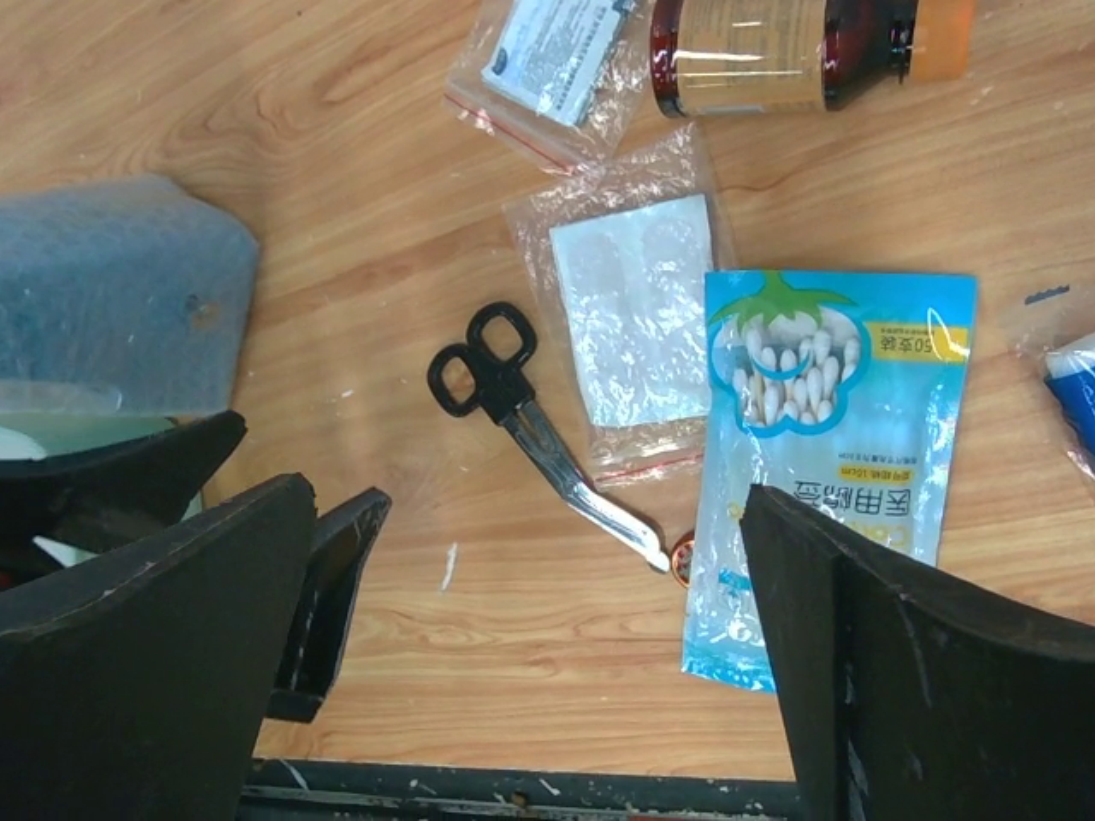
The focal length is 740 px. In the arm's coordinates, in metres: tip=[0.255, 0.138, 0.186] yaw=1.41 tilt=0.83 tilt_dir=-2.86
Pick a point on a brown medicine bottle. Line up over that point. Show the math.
Brown medicine bottle: pixel (750, 55)
Spot straight below the gripper: (711, 397)
Gap right in the picture ~ 0.017 m
Gap up in the picture ~ 0.118 m
Picture right, in the arm's axes = (cos(yaw), sin(yaw)) = (cos(1.41), sin(1.41)) = (0.160, 0.987)
Picture up, in the arm's axes = (-sin(yaw), cos(yaw)) = (-0.987, 0.160)
Move = gap right * picture right + gap up * picture up = 0.017 * (0.160, 0.987) + 0.118 * (-0.987, 0.160) = (-0.114, 0.036) m
Target = tip + move = (0.255, 0.138) + (-0.114, 0.036) = (0.141, 0.174) m
Length of the move = sqrt((-0.114)**2 + 0.036**2) = 0.120 m
Lined up before the move (within 0.02 m)? 0.120 >= 0.02, so no
